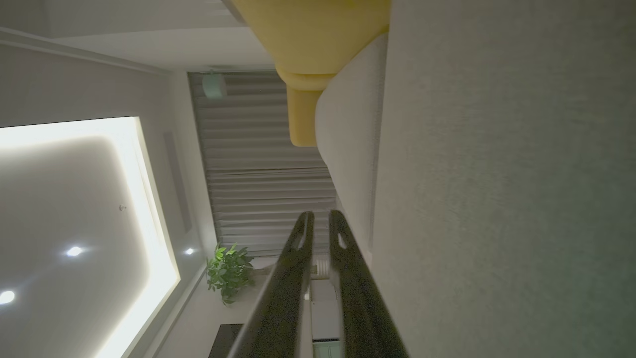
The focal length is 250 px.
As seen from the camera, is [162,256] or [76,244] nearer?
[76,244]

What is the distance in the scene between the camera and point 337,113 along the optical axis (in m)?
0.956

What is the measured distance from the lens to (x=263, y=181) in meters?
3.898

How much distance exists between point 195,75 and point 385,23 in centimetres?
362.7

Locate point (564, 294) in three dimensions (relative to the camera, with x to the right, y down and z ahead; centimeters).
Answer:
(12.0, 4.6, 11.3)

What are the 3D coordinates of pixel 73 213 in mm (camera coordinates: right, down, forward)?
(-2166, 128, 2086)

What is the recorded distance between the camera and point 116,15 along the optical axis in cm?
150.3

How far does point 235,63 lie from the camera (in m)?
2.793

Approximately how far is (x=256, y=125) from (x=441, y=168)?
3.719 m

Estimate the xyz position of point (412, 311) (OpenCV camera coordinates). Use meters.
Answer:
(0.101, 0.121, 0.262)

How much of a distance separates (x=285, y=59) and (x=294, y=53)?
168 millimetres

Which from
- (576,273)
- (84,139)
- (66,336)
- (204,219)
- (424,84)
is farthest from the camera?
(204,219)

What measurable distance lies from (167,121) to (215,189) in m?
1.170

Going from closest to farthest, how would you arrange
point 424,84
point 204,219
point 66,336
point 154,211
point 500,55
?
point 500,55 < point 424,84 < point 66,336 < point 154,211 < point 204,219

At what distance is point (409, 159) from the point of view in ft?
0.875

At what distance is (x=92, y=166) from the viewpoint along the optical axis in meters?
2.309

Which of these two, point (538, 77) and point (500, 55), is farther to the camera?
point (500, 55)

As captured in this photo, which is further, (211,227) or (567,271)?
(211,227)

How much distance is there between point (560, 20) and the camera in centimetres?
10.7

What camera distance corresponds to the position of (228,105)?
352.2cm

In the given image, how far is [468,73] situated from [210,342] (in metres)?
3.413

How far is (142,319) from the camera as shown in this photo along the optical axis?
9.102 feet

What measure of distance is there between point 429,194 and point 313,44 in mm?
724
